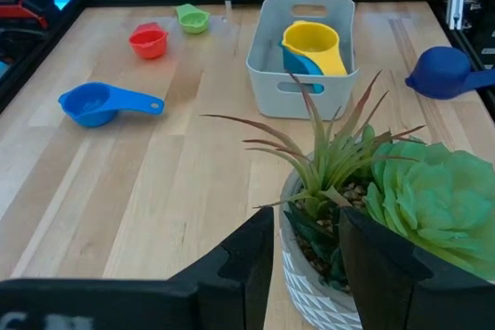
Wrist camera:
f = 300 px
[request] How far does the arm still need to advance before the fingertips are even with the yellow measuring cup at (314, 43) (centimetres)? Just the number.
[reply] 38.5
[request] L/R offset to the yellow measuring cup at (314, 43) from the tips (centimetres)? Just the number. Use signs: + is right.
[reply] 4.3
[request] How far do you have to raise or lower the gripper, in its own frame, to point straight at the yellow measuring cup at (314, 43) (centimetres)? Just the number. Positive means down.
[reply] -7.3
